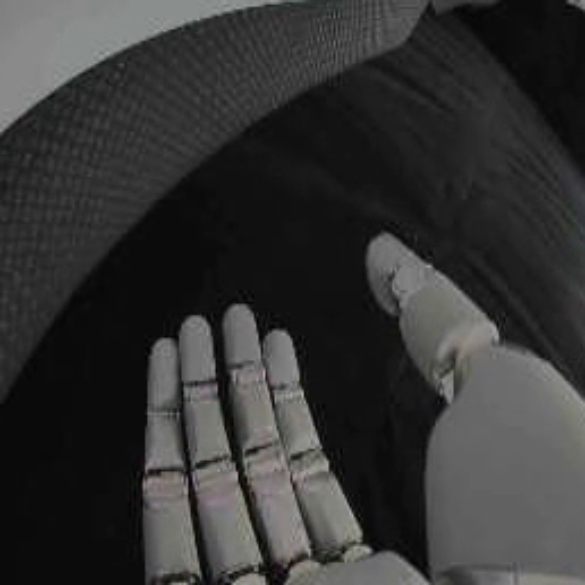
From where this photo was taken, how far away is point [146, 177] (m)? 0.257
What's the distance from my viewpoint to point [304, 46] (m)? 0.343
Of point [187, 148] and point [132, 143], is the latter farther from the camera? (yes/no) no
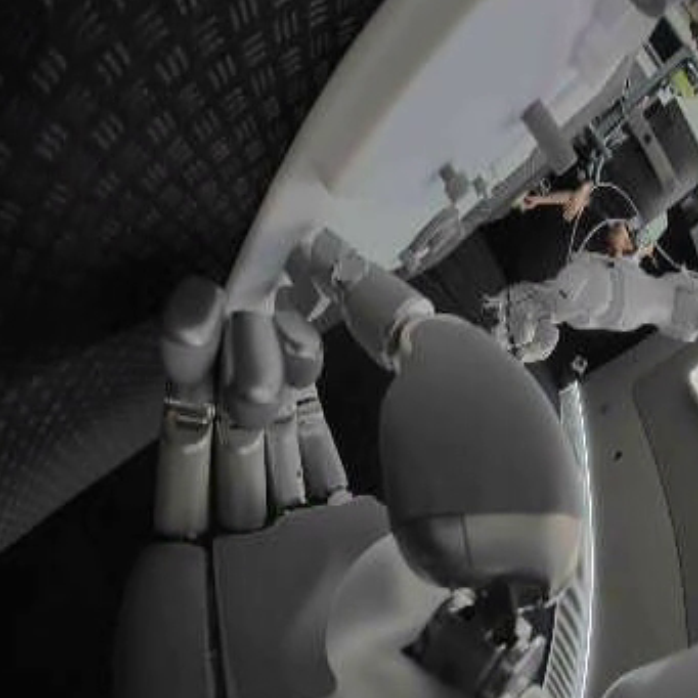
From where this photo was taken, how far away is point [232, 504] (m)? 0.080
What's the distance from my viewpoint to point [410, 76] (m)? 0.055
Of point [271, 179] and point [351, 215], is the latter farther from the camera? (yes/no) yes
